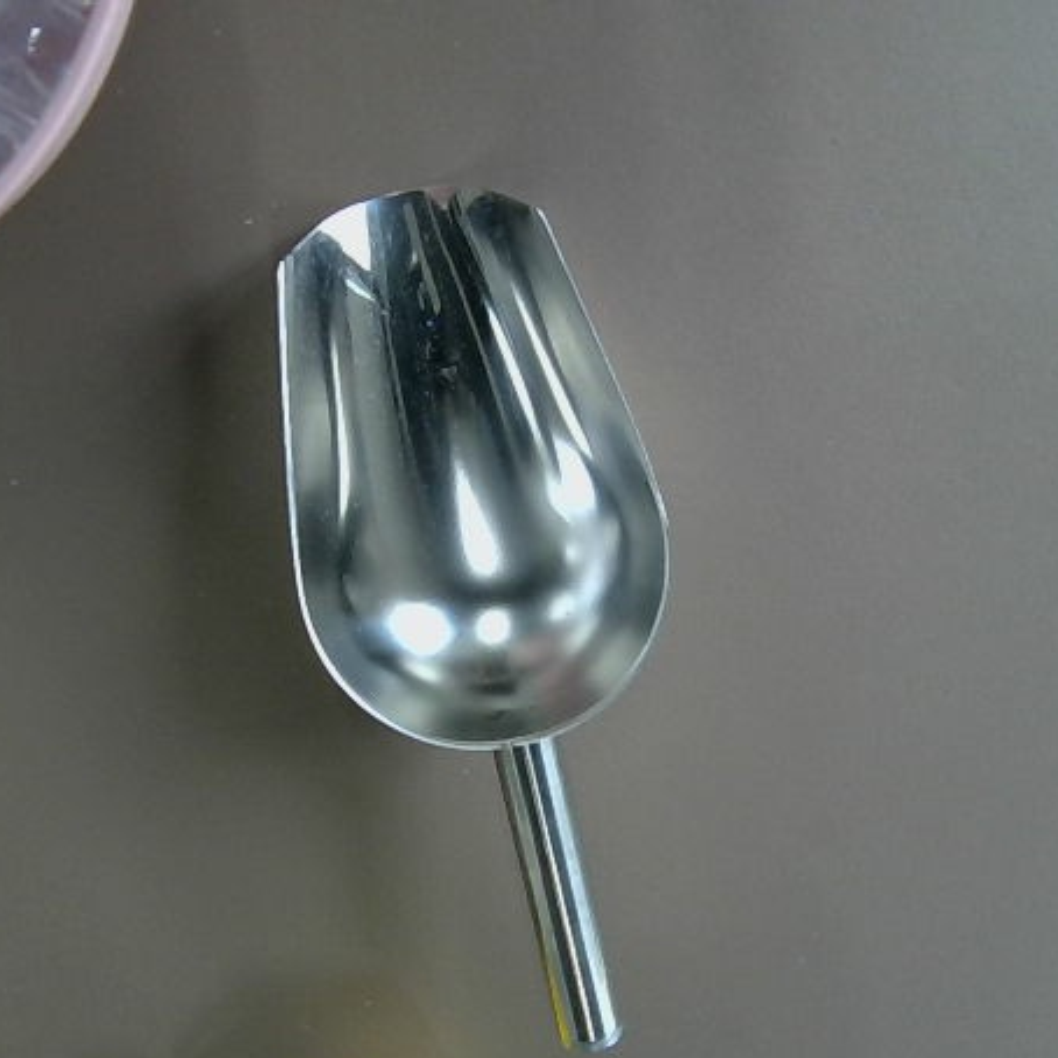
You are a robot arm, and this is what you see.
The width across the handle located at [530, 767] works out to 1.5 centimeters.
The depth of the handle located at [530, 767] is 28.9 centimeters.
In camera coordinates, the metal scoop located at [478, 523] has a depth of 29.5 centimeters.
